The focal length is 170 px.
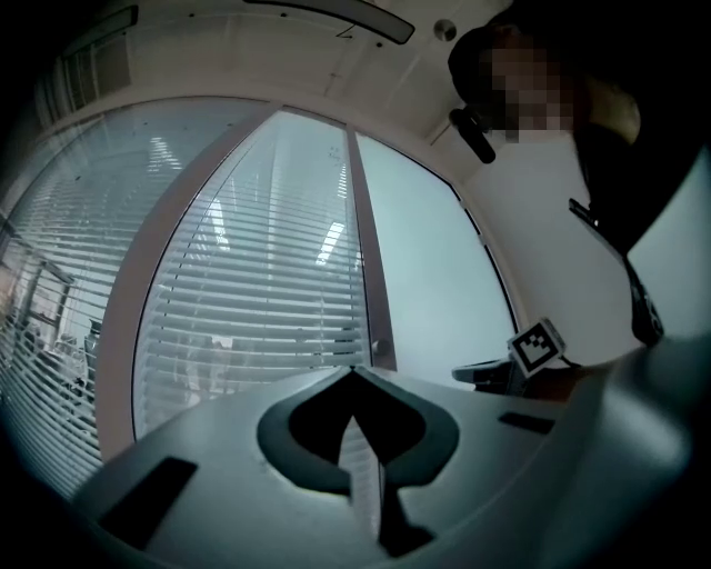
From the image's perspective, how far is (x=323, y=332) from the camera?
278 millimetres

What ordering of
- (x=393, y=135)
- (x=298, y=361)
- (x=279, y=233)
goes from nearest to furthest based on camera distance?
(x=298, y=361)
(x=279, y=233)
(x=393, y=135)

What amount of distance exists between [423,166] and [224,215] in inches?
50.43

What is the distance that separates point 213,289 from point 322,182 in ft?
1.300

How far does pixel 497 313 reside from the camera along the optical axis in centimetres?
63.8

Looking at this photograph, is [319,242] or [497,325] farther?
[497,325]

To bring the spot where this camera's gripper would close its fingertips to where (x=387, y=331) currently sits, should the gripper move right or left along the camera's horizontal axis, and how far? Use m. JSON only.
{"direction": "right", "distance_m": 0.054}

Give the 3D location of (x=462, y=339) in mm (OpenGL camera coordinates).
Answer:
(331, -170, -454)

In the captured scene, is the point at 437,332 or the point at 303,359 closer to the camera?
the point at 303,359

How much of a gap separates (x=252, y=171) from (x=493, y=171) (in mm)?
1730

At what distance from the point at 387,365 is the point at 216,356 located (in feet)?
0.927

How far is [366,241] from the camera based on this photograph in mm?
397

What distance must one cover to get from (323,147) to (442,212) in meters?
0.648

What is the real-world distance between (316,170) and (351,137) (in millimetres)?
480

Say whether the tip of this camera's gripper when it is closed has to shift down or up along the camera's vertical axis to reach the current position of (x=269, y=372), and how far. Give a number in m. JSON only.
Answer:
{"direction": "down", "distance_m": 0.078}

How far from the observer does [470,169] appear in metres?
1.249

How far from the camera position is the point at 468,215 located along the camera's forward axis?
3.340ft

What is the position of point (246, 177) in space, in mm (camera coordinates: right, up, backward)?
(-274, 269, -331)

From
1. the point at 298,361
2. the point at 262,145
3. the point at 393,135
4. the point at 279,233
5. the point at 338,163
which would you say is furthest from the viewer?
the point at 393,135

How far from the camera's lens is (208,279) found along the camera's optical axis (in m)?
0.222

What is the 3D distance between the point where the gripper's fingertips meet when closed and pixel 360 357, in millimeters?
191

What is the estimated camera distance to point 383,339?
309mm

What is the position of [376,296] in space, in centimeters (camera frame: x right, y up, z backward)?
(4.2, -2.4, -34.4)

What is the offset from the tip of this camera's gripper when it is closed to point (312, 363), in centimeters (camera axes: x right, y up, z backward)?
(-7.7, -7.3, -13.8)

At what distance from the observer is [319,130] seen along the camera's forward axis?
60.7cm

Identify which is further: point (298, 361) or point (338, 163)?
point (338, 163)

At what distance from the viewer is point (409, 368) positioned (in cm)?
33.3
